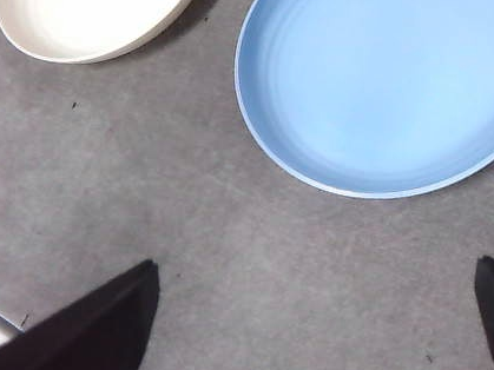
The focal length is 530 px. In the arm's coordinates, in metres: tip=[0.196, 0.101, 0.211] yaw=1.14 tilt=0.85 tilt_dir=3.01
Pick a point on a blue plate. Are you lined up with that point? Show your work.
Blue plate: pixel (397, 48)
Where the gripper would land, going straight down: (427, 343)
Offset right in the picture ≈ -0.003 m
Offset up in the picture ≈ 0.181 m
Picture right, in the arm's axes = (cos(yaw), sin(yaw)) = (cos(1.14), sin(1.14)) = (0.418, 0.909)
Picture up, in the arm's axes = (-sin(yaw), cos(yaw)) = (-0.909, 0.418)
Move = offset right × picture right + offset up × picture up = -0.003 × (0.418, 0.909) + 0.181 × (-0.909, 0.418) = (-0.166, 0.073) m
Target = tip + move = (0.196, 0.101) + (-0.166, 0.073) = (0.030, 0.174) m
Distance to move = √((-0.166)² + 0.073²) = 0.181 m
Lined up (within 0.02 m)? 0.181 ≥ 0.02, so no
